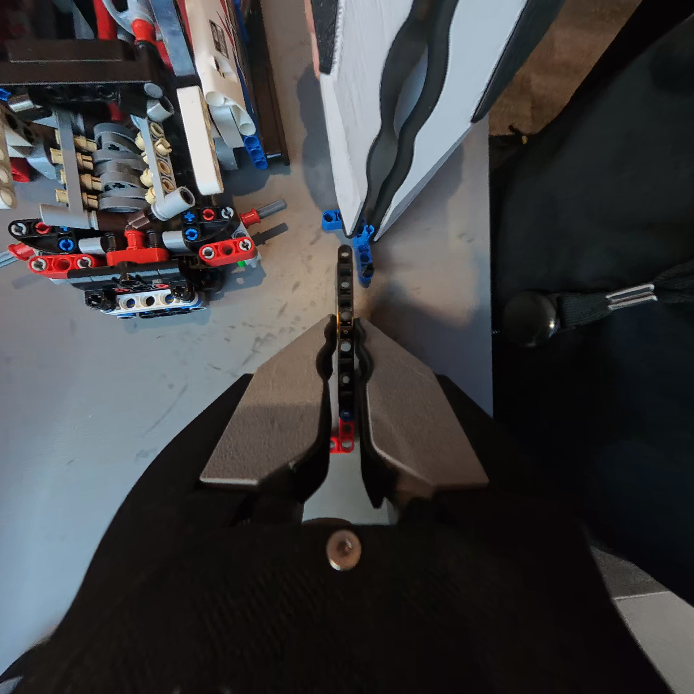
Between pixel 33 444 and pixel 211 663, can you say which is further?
pixel 33 444

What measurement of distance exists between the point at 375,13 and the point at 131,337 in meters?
0.164

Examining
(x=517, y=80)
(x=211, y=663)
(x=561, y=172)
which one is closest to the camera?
(x=211, y=663)

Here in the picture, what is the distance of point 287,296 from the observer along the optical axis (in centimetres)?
15.7

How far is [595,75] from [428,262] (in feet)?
1.300

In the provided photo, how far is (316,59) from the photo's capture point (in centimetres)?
11.0

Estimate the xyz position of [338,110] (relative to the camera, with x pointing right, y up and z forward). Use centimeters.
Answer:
(-0.3, 9.1, 11.2)

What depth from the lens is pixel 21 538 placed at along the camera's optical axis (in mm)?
131

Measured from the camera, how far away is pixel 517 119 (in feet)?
3.232

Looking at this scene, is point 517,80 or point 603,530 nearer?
point 603,530

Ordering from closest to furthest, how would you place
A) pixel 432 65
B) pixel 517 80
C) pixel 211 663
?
pixel 211 663 < pixel 432 65 < pixel 517 80

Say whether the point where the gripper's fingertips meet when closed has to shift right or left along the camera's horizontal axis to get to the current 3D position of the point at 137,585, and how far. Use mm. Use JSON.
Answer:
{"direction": "left", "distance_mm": 35}

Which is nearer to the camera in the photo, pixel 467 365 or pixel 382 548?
pixel 382 548

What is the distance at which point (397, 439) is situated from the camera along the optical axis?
2.91 inches

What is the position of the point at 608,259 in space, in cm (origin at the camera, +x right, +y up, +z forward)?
(12.1, 4.0, 13.5)

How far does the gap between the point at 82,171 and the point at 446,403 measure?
0.166 meters

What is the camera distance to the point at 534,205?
0.167 m

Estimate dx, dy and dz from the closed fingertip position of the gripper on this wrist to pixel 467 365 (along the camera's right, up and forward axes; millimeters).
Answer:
(71, -26, 18)

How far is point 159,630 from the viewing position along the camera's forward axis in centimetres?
4.1

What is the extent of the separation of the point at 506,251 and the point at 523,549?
16.7cm

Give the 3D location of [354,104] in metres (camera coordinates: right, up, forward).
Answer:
(0.003, 0.093, 0.111)

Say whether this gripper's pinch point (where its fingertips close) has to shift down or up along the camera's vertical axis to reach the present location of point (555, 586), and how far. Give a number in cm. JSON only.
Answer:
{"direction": "down", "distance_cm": 5.5}

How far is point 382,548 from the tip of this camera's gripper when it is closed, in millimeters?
114

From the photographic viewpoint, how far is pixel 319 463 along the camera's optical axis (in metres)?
0.072

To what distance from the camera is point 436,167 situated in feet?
0.438

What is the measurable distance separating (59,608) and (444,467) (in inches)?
7.41

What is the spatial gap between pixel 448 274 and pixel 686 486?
0.138m
